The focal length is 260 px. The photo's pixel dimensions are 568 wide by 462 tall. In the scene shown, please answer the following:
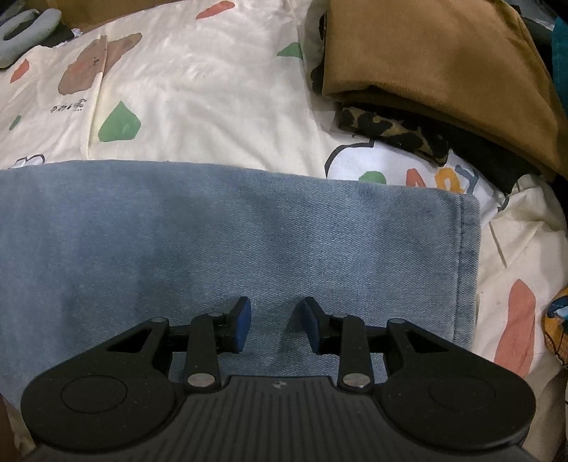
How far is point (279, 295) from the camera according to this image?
0.523 ft

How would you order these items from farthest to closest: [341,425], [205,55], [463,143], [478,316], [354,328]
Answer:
[205,55] → [463,143] → [478,316] → [354,328] → [341,425]

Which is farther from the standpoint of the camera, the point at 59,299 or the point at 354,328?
the point at 59,299

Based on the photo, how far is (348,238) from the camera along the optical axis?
0.17m

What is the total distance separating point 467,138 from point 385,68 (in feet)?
0.30

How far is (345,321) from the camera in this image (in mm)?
92

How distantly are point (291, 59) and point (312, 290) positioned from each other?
0.23 meters

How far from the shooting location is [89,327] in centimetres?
15.3

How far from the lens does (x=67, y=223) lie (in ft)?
0.57

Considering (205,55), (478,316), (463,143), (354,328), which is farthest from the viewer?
(205,55)

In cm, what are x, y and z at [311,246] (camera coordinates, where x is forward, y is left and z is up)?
(16.5, -1.8, -0.3)

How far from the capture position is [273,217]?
17.0 cm

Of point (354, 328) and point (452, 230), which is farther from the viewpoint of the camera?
point (452, 230)

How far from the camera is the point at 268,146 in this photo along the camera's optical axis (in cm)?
19.1

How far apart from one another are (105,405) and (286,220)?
14.5cm

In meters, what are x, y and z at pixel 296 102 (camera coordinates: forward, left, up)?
(0.201, -0.011, 0.118)

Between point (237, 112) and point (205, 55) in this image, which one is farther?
point (205, 55)

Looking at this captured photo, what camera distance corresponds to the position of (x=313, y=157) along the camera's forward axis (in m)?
0.19

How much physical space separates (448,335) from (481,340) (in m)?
0.04

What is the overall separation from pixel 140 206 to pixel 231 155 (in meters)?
0.08

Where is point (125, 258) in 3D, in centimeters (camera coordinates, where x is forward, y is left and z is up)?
(16.8, 11.5, -1.2)

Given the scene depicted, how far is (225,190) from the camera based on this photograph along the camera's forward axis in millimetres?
175

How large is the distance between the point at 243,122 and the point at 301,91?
59 millimetres
